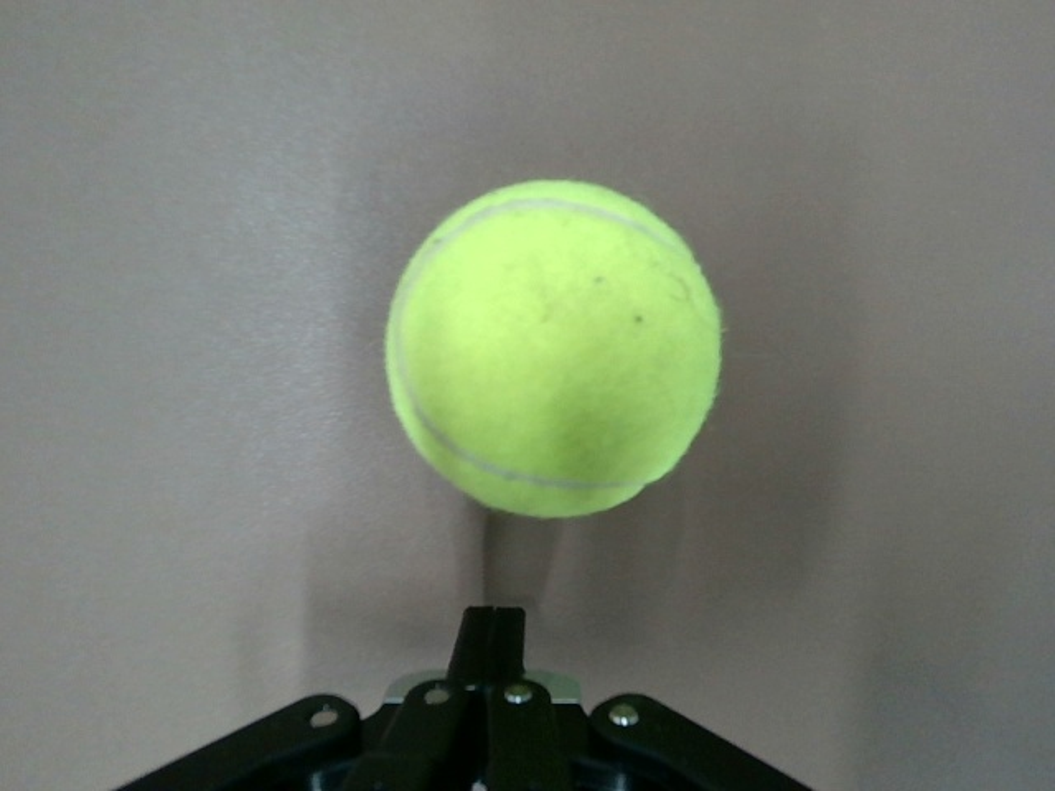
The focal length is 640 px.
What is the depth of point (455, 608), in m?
0.160
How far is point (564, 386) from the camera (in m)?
0.104
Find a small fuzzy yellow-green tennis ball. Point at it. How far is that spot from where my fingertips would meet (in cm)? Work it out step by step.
Where the fingertips would meet: at (492, 644), depth: about 16.4 cm
Small fuzzy yellow-green tennis ball: at (554, 336), depth: about 10.3 cm
Forward = object depth - fingertip depth = 10.3 - 16.4 = -6.1 cm
Right of the fingertips: about 1.4 cm
Down from the fingertips: about -7.3 cm
Straight-line distance = sqrt(forward^2 + right^2 + down^2) = sqrt((-6.1)^2 + 1.4^2 + (-7.3)^2) = 9.6 cm
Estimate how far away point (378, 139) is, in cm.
14.7
